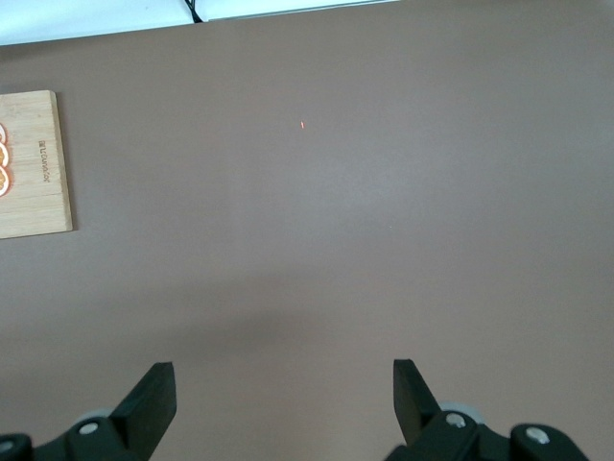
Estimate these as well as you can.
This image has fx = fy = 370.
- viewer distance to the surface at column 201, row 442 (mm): 644
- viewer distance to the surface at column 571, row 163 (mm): 632
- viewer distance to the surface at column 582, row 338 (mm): 639
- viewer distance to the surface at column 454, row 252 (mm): 636
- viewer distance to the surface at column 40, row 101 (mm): 617
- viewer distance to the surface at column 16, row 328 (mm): 640
